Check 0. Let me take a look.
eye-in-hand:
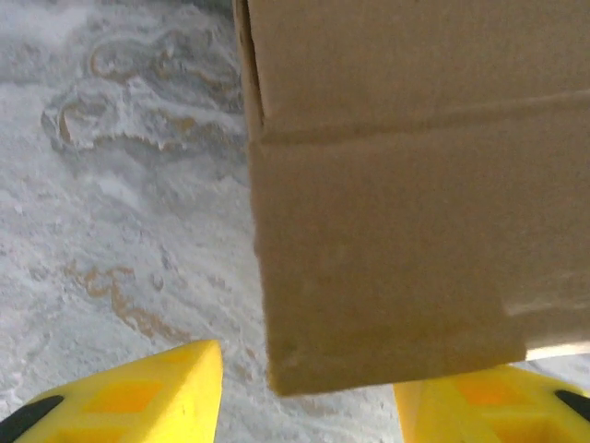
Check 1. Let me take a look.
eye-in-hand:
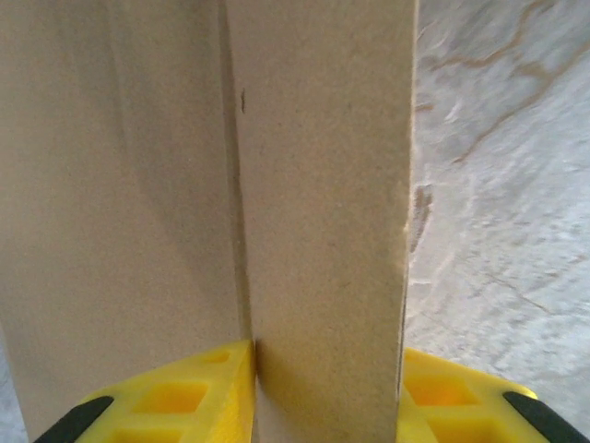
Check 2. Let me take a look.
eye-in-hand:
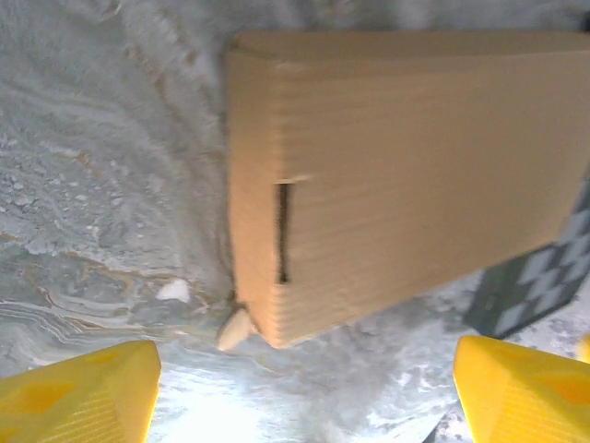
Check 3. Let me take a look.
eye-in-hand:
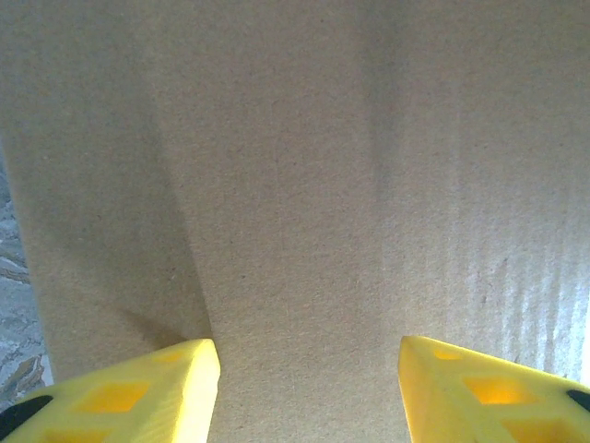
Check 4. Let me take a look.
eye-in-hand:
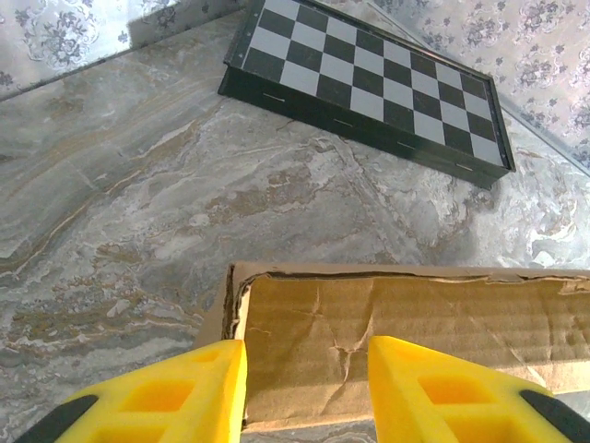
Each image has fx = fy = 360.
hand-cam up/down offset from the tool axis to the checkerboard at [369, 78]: up: 0.041 m
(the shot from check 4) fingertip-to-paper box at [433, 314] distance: 0.068 m
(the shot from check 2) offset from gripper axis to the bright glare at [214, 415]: left: 0.077 m / down: 0.216 m
